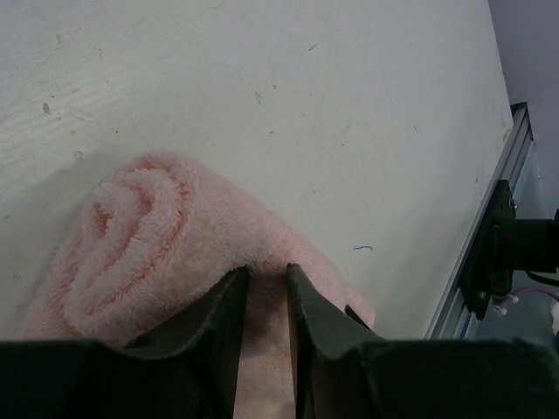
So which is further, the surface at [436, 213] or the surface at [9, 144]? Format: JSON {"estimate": "surface at [436, 213]"}
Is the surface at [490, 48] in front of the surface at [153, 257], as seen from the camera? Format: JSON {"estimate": false}
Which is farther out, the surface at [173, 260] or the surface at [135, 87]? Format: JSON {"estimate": "surface at [135, 87]"}
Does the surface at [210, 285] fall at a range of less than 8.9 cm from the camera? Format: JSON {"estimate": false}
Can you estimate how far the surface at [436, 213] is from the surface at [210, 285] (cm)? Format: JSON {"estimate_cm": 28.1}
